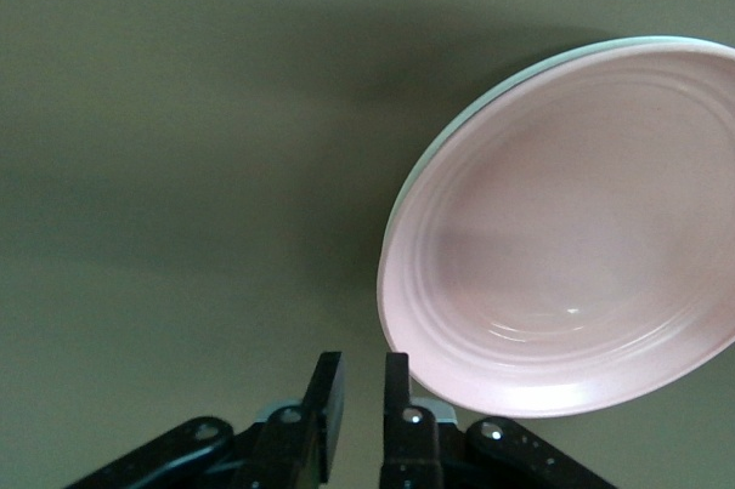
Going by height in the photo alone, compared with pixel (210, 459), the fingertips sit higher.
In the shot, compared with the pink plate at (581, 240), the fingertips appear lower.
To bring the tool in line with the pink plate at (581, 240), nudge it right.
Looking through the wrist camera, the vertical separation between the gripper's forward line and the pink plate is 4 cm up.
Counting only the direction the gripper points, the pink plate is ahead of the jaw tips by 7 cm.
